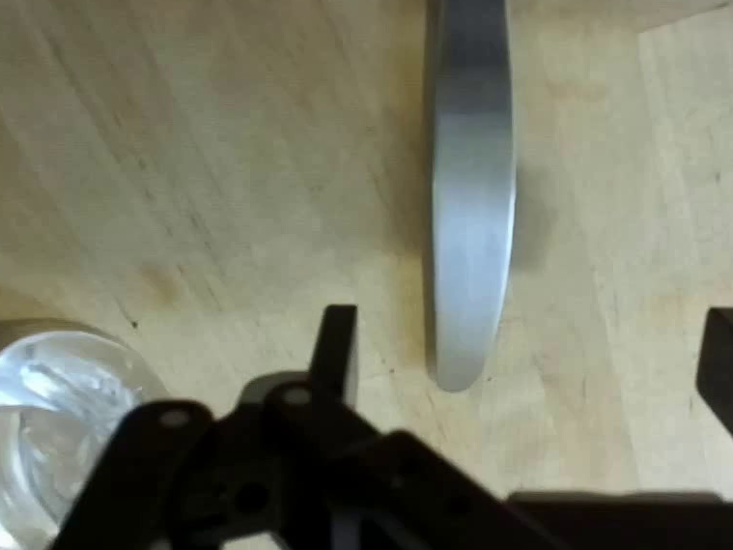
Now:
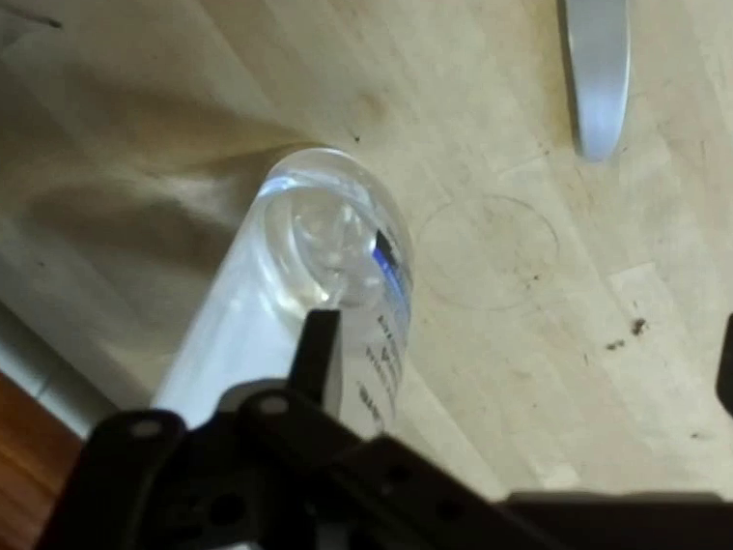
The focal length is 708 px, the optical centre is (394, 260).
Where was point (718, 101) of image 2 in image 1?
[607, 338]
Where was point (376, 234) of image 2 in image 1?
hidden
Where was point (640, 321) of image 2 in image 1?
out of view
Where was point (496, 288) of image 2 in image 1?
hidden
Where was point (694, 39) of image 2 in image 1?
[588, 265]
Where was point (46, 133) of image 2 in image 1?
out of view
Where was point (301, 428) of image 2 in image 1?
on the gripper
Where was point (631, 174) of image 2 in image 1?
[494, 408]
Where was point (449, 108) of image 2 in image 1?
[267, 303]
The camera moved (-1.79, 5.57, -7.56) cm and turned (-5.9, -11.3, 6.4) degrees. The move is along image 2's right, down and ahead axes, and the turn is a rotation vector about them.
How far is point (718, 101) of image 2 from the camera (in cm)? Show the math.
In image 1: (607, 338)
Lens distortion: small
Without the rotation = (607, 338) rotated by (5.9, 11.3, -6.4) degrees = (774, 234)
Disparity in y = 234 - 101 = 133 px
Pixels from centre = 234 - 260 = -26 px
Depth = (focal length * move down - pixels from centre * move ahead) / disparity = (708 * 5.57 - (-26) * (-7.56)) / 133 = (3943.56 - 196.56) / 133 = 3747 / 133 = 28.2 cm
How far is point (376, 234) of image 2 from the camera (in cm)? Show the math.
In image 1: hidden, so can't triangulate
Depth by eye ≈ 28.4 cm
